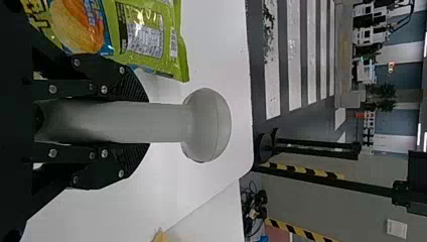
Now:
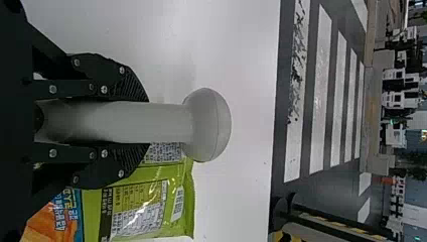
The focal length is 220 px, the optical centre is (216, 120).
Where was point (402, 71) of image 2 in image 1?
[370, 5]
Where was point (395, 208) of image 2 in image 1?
[367, 139]
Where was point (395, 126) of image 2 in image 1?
[365, 62]
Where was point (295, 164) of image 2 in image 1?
[275, 103]
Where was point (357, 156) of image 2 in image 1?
[332, 94]
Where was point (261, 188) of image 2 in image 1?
[241, 76]
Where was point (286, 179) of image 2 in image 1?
[268, 117]
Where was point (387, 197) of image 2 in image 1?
[360, 130]
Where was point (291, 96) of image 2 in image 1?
[265, 35]
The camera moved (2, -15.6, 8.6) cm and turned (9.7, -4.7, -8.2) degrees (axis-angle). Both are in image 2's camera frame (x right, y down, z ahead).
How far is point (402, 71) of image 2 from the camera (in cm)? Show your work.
In image 1: (370, 5)
Lens distortion: small
Without the rotation = (370, 5) rotated by (-9.7, 4.7, 8.2) degrees = (400, 67)
Parallax in y = 67 - 71 = -4 px, too small to triangulate
Estimated depth ≈ 702.9 cm
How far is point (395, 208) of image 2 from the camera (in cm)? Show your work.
In image 1: (367, 139)
Lens distortion: small
Without the rotation = (367, 139) rotated by (-9.7, 4.7, 8.2) degrees = (394, 205)
Parallax in y = 205 - 208 = -3 px, too small to triangulate
Estimated depth ≈ 1119.6 cm
